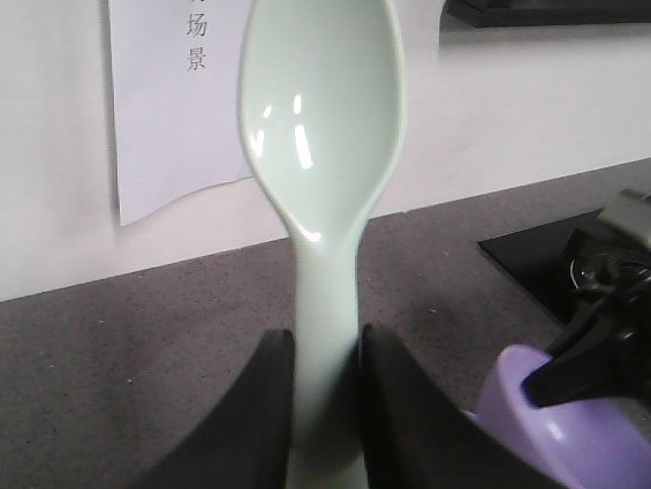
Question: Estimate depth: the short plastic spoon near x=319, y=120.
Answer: about 13.1 centimetres

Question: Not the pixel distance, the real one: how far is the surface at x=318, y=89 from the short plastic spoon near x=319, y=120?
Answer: about 0.7 centimetres

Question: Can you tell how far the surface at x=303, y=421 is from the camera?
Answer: about 11.0 centimetres

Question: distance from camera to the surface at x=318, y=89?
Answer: about 13.2 centimetres

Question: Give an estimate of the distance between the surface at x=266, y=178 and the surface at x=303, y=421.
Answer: about 5.2 centimetres

